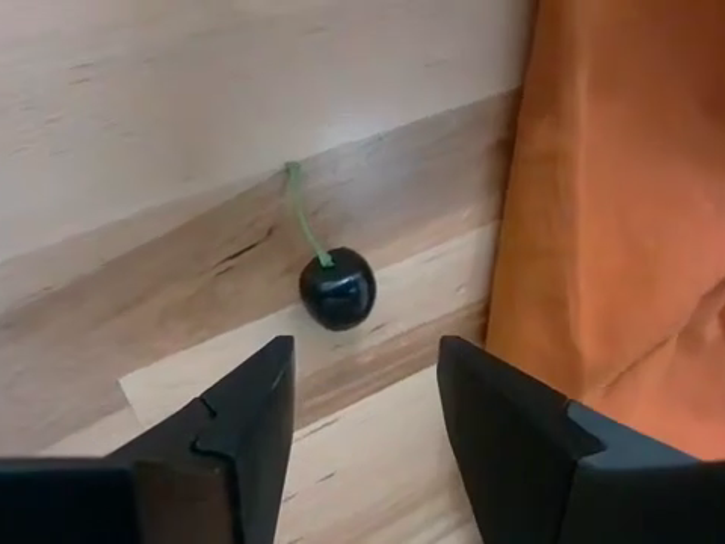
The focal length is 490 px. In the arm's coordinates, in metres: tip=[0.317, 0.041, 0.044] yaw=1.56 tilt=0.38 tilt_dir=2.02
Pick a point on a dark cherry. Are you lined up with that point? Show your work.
Dark cherry: at (339, 287)
Where the gripper would land: (312, 312)
Error right in the image ≈ 0.007 m
Error up in the image ≈ 0.008 m
Image right, in the arm's axes = (cos(yaw), sin(yaw)) = (cos(1.56), sin(1.56)) = (0.011, 1.000)
Image up, in the arm's axes = (-sin(yaw), cos(yaw)) = (-1.000, 0.011)
Move = error right × image right + error up × image up = 0.007 × (0.011, 1.000) + 0.008 × (-1.000, 0.011) = (-0.008, 0.007) m
Goal = tip + move = (0.317, 0.041) + (-0.008, 0.007) = (0.309, 0.048) m
Length of the move = √((-0.008)² + 0.007²) = 0.011 m
Lined up (within 0.02 m)? 0.011 < 0.02, so yes
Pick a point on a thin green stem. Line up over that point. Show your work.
Thin green stem: at (292, 166)
Where the gripper would land: (312, 312)
Error right in the image ≈ -0.002 m
Error up in the image ≈ 0.044 m
Image right, in the arm's axes = (cos(yaw), sin(yaw)) = (cos(1.56), sin(1.56)) = (0.011, 1.000)
Image up, in the arm's axes = (-sin(yaw), cos(yaw)) = (-1.000, 0.011)
Move = error right × image right + error up × image up = -0.002 × (0.011, 1.000) + 0.044 × (-1.000, 0.011) = (-0.044, -0.002) m
Goal = tip + move = (0.317, 0.041) + (-0.044, -0.002) = (0.273, 0.039) m
Length of the move = √((-0.044)² + (-0.002)²) = 0.044 m
Already lined up (within 0.02 m)? 0.044 ≥ 0.02, so no
